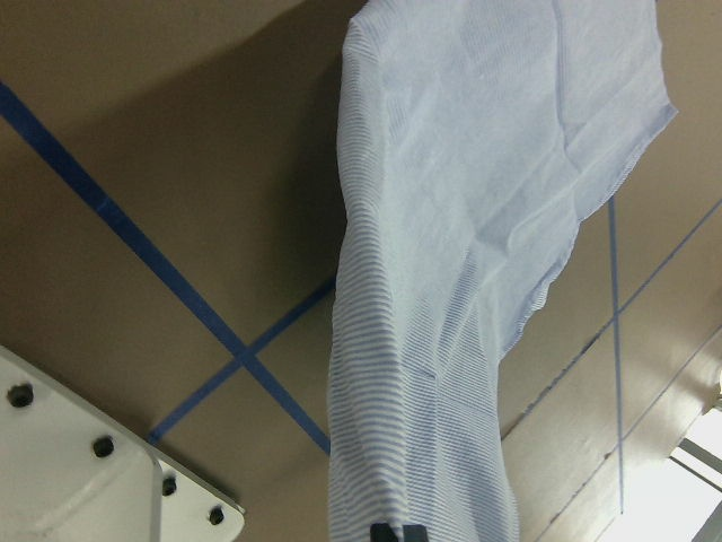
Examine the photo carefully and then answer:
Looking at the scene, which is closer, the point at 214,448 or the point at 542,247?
the point at 214,448

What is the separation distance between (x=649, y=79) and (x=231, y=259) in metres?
0.429

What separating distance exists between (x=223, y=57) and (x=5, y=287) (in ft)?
0.502

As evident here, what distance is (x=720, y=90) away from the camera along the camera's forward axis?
0.632 meters

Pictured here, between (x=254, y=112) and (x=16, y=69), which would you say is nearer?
(x=16, y=69)

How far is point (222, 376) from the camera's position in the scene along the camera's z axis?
1.140 feet

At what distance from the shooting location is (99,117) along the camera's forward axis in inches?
9.47

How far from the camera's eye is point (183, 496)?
0.355 meters

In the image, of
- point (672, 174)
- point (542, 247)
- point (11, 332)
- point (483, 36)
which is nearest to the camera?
point (11, 332)

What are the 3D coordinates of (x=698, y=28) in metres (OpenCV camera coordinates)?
(0.350, -0.254, 0.540)

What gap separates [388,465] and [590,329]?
0.606m

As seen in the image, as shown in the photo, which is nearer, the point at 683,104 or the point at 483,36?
the point at 483,36

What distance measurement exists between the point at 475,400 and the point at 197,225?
24.2 centimetres

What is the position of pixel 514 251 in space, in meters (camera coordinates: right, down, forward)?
(0.131, -0.020, 0.449)

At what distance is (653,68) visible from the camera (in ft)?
1.606

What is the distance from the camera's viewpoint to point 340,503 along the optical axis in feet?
0.549

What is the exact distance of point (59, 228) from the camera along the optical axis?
25.0 cm

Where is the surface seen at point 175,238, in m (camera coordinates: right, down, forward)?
(-0.102, -0.019, 0.287)

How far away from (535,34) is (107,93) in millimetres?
278

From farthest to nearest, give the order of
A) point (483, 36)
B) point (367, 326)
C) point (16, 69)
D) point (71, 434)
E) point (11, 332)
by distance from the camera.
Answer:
point (483, 36) > point (71, 434) > point (11, 332) > point (16, 69) > point (367, 326)

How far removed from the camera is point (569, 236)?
50.9 centimetres

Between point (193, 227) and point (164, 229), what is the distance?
0.016 m

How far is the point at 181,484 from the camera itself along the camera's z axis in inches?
13.80
